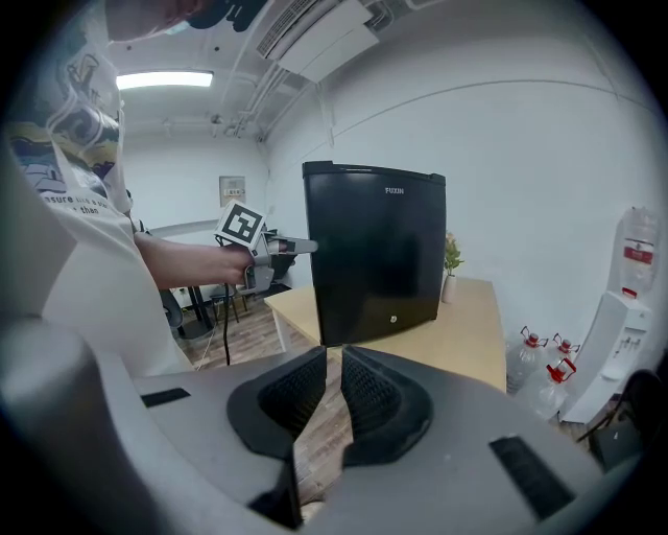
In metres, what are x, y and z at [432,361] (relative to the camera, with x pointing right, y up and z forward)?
(0.260, -0.245, 0.348)

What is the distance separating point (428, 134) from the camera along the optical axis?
2.691 feet

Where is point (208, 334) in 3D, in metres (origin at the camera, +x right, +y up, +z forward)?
(-1.592, -0.828, 1.598)

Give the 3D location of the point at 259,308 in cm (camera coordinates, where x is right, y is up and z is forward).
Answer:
(-116.6, -61.4, 227.9)

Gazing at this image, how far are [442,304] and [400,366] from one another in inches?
27.73

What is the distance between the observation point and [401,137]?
3.147 feet

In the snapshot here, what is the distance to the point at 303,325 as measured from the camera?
22.81 inches

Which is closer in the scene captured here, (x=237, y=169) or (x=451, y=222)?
(x=451, y=222)

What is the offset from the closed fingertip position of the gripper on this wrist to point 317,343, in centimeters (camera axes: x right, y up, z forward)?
(-4.9, -19.1, 38.6)

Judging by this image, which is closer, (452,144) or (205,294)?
(452,144)

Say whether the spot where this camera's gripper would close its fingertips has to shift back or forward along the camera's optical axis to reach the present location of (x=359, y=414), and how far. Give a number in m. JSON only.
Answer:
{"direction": "back", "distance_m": 0.028}

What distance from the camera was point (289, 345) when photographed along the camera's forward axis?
2.992 feet

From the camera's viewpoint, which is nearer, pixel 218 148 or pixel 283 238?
pixel 283 238

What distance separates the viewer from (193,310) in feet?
6.887

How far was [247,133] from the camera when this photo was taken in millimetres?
2005

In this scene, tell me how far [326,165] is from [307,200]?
89 mm

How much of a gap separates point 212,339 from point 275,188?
2.395 meters

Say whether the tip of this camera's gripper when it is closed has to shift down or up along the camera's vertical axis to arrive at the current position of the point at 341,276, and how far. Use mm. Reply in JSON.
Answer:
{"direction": "up", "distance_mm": 35}

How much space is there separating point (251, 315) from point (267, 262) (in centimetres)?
223.8

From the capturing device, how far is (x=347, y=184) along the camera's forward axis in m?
0.331

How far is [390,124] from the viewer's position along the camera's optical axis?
0.976m

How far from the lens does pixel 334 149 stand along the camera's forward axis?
4.689 ft

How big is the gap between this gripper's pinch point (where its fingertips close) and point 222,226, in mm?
243

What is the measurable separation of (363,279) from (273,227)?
265.9 centimetres

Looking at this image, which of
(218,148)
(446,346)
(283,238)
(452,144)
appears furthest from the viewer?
(218,148)

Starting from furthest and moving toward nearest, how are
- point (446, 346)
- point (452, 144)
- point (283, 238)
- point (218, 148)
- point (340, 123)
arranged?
point (218, 148), point (340, 123), point (452, 144), point (446, 346), point (283, 238)

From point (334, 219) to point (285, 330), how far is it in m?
0.766
